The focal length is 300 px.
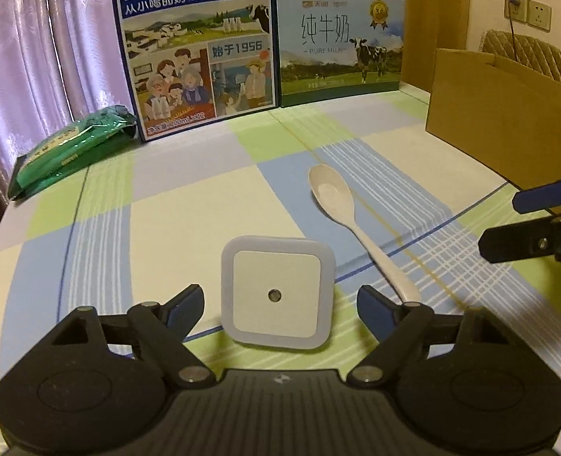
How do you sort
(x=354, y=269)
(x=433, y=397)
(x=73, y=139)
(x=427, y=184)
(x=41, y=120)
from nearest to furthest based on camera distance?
(x=433, y=397), (x=354, y=269), (x=427, y=184), (x=73, y=139), (x=41, y=120)

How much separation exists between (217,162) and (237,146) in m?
0.04

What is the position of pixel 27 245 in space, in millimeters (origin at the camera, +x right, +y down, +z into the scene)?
(-282, 23, 240)

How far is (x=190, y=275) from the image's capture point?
0.22 metres

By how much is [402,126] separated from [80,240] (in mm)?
444

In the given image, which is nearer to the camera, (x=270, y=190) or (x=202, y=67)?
(x=270, y=190)

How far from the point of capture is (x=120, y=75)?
1016 millimetres

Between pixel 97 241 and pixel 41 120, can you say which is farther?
pixel 41 120

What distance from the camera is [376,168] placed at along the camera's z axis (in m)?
0.32

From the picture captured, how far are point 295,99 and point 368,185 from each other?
242 mm

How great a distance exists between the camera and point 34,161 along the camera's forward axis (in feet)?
0.98

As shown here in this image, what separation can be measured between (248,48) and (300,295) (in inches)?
14.50

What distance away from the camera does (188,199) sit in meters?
0.29

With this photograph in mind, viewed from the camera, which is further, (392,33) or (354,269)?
(392,33)

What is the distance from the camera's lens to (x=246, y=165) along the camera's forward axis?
0.33 meters

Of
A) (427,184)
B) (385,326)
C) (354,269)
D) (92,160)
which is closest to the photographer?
(385,326)

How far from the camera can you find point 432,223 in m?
0.25

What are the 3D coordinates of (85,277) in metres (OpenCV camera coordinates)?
(-0.168, 0.044, 0.214)

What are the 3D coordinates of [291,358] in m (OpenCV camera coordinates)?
(0.007, 0.080, 0.169)

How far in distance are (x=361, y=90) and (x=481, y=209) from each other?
342 mm

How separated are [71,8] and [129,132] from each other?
1.03 meters

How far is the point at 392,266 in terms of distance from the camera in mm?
214

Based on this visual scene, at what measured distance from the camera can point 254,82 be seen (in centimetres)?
41.1
